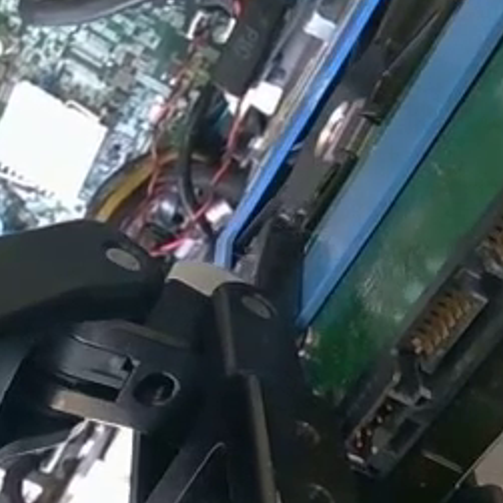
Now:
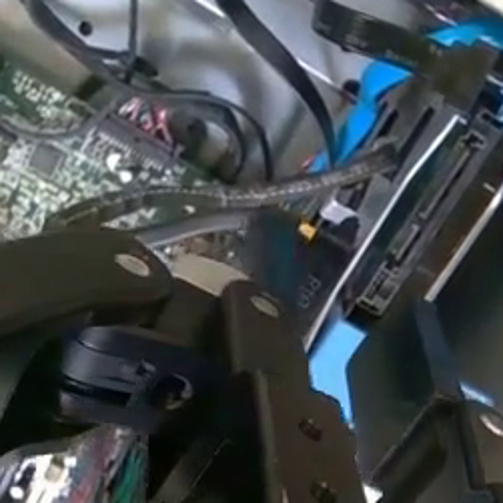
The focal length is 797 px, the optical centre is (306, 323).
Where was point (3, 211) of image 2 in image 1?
[14, 40]
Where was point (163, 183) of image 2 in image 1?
[165, 12]
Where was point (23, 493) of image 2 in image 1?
hidden
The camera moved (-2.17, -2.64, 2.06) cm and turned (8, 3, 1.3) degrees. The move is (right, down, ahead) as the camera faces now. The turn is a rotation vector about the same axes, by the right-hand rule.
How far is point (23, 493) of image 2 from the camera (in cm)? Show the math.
Same point in image 1: hidden, so can't triangulate
Estimated depth ≈ 38.6 cm
